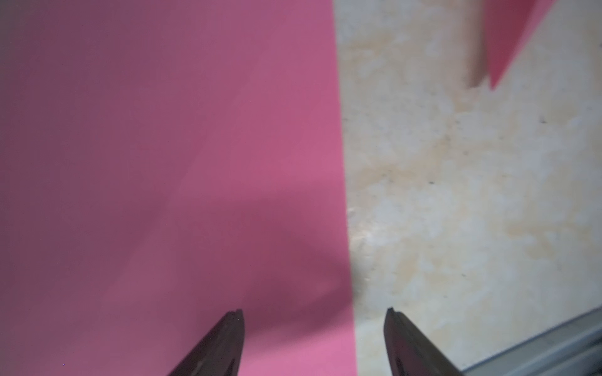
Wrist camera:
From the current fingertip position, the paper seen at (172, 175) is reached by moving 5.2 centimeters left, 5.8 centimeters up and 1.5 centimeters forward.
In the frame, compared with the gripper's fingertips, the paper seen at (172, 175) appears higher.
